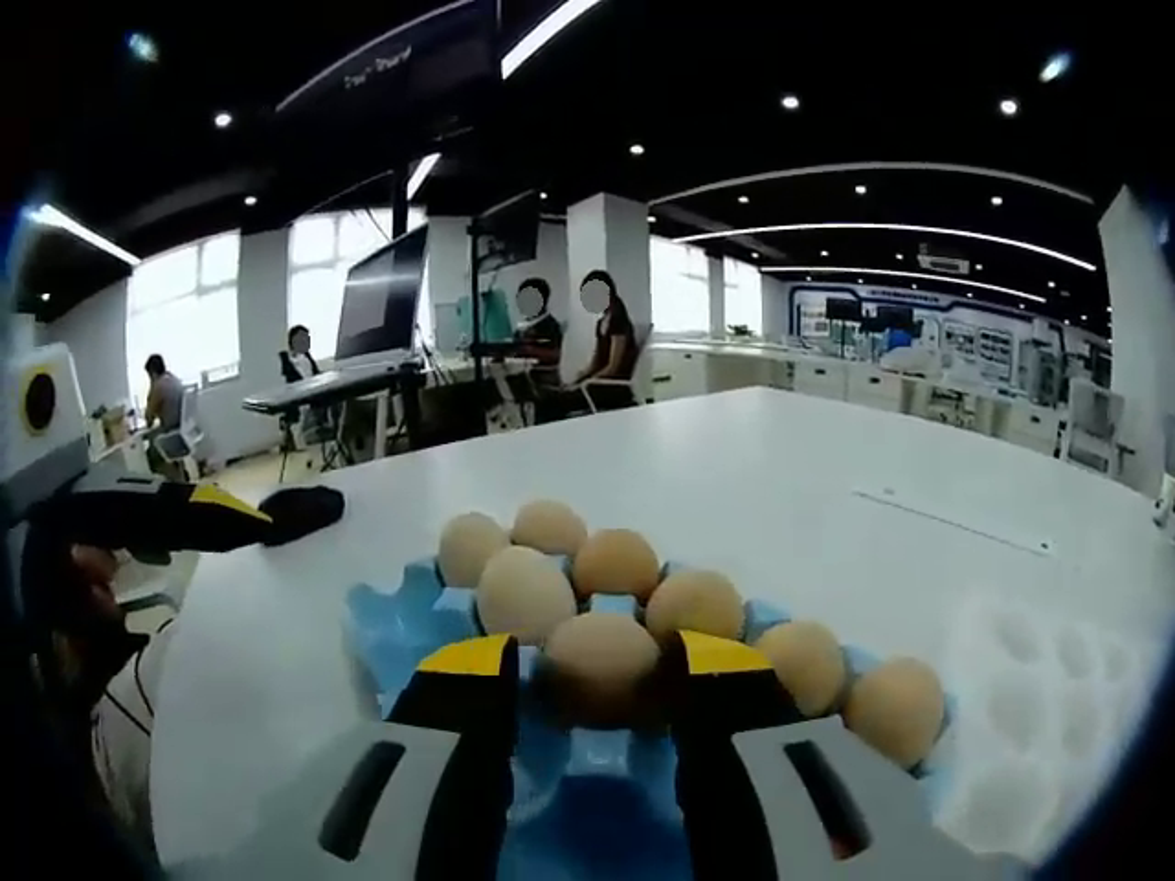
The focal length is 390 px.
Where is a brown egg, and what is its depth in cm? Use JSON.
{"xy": [614, 560], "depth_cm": 16.2}
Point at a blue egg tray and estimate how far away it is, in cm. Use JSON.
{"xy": [590, 788], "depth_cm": 7.5}
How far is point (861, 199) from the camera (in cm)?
296.8
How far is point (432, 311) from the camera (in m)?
3.988
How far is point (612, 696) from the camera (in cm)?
9.6
